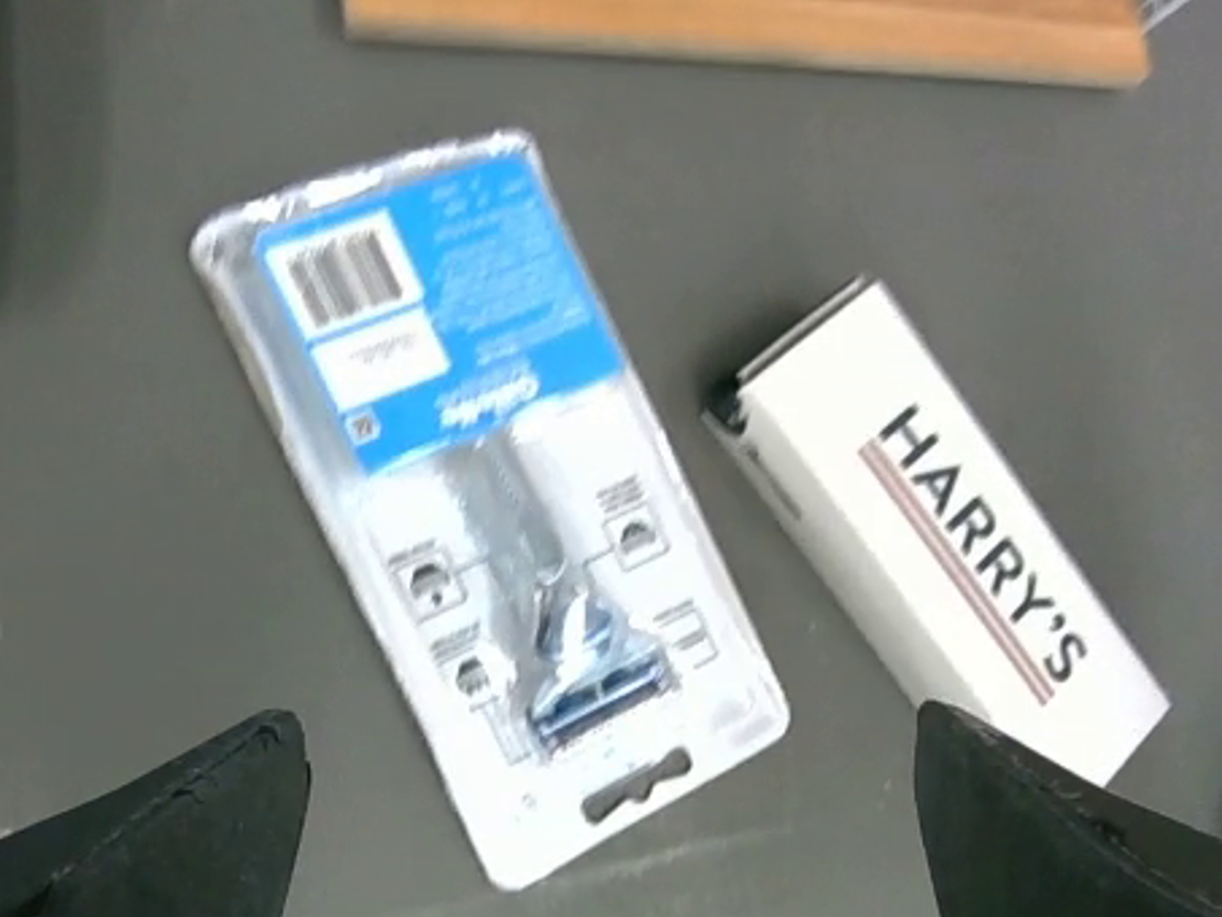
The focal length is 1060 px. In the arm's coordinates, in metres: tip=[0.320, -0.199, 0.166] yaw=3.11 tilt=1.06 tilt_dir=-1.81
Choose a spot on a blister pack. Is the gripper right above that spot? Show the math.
Blister pack: at (457, 405)
Spot straight below the gripper: (426, 748)
Gap right in the image ≈ 0.002 m
Gap up in the image ≈ 0.090 m
Image right, in the arm's axes = (cos(yaw), sin(yaw)) = (cos(3.11), sin(3.11)) = (-1.000, 0.032)
Image up, in the arm's axes = (-sin(yaw), cos(yaw)) = (-0.032, -1.000)
Move = gap right × image right + gap up × image up = 0.002 × (-1.000, 0.032) + 0.090 × (-0.032, -1.000) = (-0.005, -0.090) m
New position = tip + move = (0.320, -0.199) + (-0.005, -0.090) = (0.315, -0.289) m
Distance to move = √((-0.005)² + (-0.090)²) = 0.090 m
Lined up (within 0.02 m)? 0.090 ≥ 0.02, so no
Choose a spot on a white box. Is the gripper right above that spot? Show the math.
White box: at (845, 422)
Spot straight below the gripper: (426, 748)
Gap right in the image ≈ 0.112 m
Gap up in the image ≈ 0.093 m
Image right, in the arm's axes = (cos(yaw), sin(yaw)) = (cos(3.11), sin(3.11)) = (-1.000, 0.032)
Image up, in the arm's axes = (-sin(yaw), cos(yaw)) = (-0.032, -1.000)
Move = gap right × image right + gap up × image up = 0.112 × (-1.000, 0.032) + 0.093 × (-0.032, -1.000) = (-0.115, -0.089) m
New position = tip + move = (0.320, -0.199) + (-0.115, -0.089) = (0.205, -0.288) m
Distance to move = √((-0.115)² + (-0.089)²) = 0.145 m
Lined up (within 0.02 m)? 0.145 ≥ 0.02, so no
